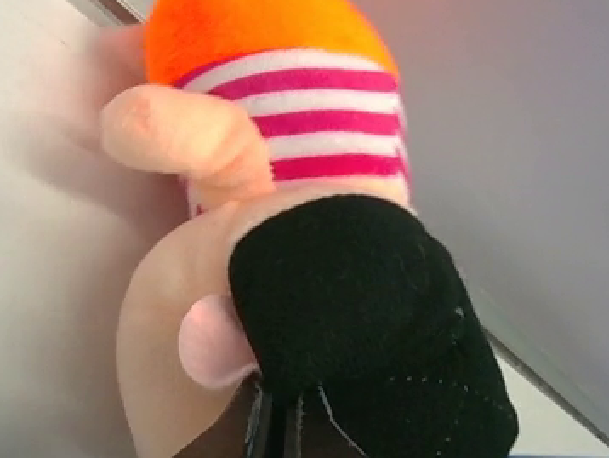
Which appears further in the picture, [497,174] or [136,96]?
[497,174]

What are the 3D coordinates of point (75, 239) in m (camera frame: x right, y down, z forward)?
(-0.068, 0.003, 0.199)

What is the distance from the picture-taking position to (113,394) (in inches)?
7.80

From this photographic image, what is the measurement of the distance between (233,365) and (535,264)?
0.943 feet

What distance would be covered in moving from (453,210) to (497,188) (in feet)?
0.093

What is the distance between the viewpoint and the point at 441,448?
0.152 meters

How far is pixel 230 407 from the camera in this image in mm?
114

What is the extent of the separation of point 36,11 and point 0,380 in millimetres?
108

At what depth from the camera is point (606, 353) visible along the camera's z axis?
0.472m

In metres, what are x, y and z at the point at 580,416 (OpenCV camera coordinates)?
(0.225, 0.152, 0.526)

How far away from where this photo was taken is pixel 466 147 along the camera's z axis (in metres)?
0.311

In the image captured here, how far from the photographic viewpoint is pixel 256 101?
0.582 ft

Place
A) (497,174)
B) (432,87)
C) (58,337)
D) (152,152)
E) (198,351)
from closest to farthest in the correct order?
(198,351)
(152,152)
(58,337)
(432,87)
(497,174)

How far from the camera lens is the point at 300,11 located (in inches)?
7.39

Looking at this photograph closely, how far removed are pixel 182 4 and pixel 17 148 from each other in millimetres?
61

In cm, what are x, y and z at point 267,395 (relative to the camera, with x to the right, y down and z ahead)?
(-0.7, 3.1, 12.0)

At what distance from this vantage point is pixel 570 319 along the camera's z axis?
43.5cm

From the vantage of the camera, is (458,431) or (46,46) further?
(46,46)

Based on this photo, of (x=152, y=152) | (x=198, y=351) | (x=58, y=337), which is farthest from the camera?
(x=58, y=337)

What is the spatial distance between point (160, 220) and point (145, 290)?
6.4 centimetres

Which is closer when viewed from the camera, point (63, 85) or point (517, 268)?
point (63, 85)

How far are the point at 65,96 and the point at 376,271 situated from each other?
11.7cm

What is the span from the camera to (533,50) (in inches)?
10.22
